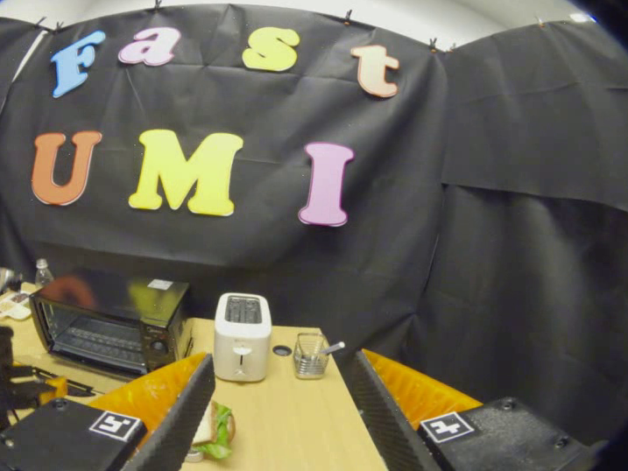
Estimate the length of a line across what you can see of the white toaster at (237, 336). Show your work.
Real size ~ 11.6 cm
Opposite edges: (214, 336), (270, 338)
Apparent size = sqrt((270 - 214)**2 + (338 - 336)**2) = 56 px
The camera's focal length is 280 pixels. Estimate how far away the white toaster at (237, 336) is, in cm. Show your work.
Depth = focal length * real size / apparent size = 280 * 11.6 / 56 = 58.0 cm
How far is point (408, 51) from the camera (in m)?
0.772
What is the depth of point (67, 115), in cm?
71.4
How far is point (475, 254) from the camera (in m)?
0.714
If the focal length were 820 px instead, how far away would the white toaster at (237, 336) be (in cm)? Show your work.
Depth = focal length * real size / apparent size = 820 * 11.6 / 56 = 169.9 cm
